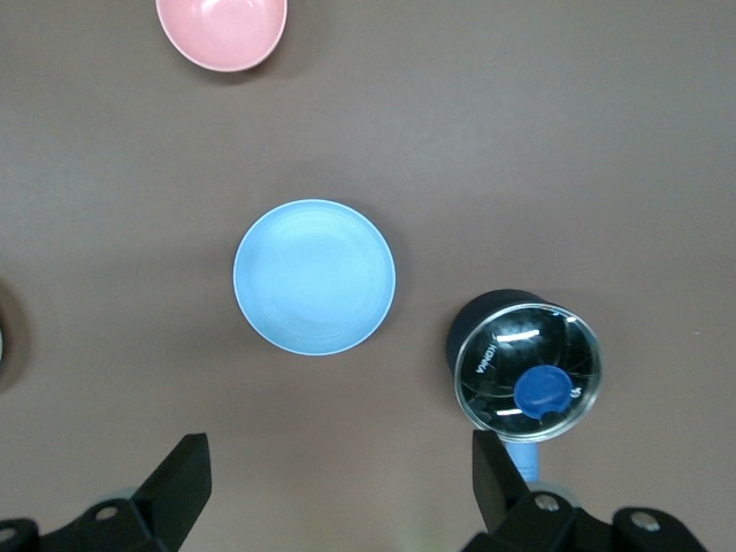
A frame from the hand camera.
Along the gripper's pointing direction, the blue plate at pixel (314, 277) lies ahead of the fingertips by 0.406 meters.
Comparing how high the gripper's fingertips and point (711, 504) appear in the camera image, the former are higher.
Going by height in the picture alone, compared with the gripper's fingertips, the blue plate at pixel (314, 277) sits higher.
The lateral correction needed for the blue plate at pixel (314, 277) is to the left.
